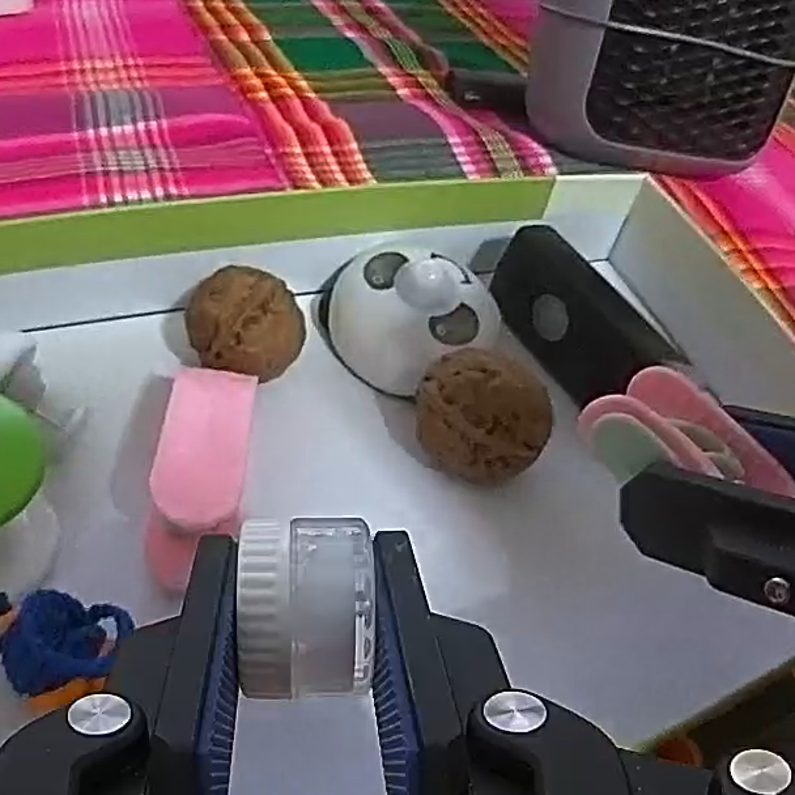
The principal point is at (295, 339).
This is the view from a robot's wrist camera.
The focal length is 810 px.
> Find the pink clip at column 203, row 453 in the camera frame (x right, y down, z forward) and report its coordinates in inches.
(-0.7, 0.7, 5.9)
